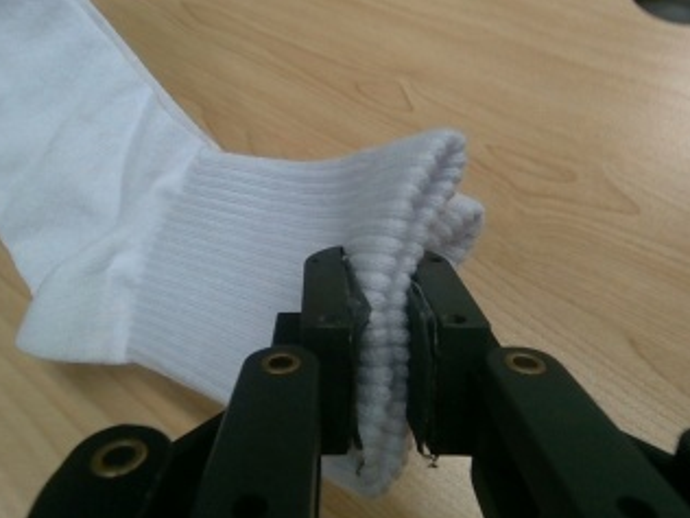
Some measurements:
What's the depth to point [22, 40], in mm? Close to 200 mm.
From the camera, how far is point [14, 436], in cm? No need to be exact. Roughly 16 cm.
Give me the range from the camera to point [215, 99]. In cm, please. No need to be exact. Point [215, 99] sits about 23 cm away.
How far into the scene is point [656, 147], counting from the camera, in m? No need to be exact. Depth: 0.19 m.
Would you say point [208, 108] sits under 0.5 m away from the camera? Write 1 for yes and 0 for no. 1
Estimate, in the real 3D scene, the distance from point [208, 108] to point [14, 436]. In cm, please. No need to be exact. About 16 cm.
